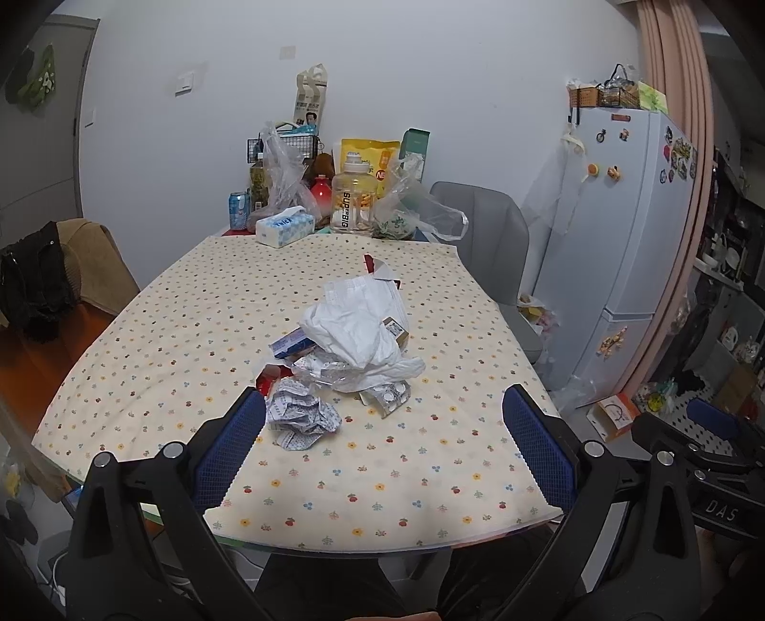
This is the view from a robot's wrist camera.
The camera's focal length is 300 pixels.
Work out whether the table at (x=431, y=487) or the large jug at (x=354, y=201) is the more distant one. It would be the large jug.
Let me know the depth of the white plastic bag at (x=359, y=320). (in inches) 11.6 inches.
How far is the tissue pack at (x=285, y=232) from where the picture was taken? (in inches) The tissue pack at (x=285, y=232) sits about 26.3 inches away.
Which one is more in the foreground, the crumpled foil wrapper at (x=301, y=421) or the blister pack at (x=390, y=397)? The crumpled foil wrapper, by the look of it.
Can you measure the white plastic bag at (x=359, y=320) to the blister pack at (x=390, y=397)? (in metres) Looks like 0.083 metres.
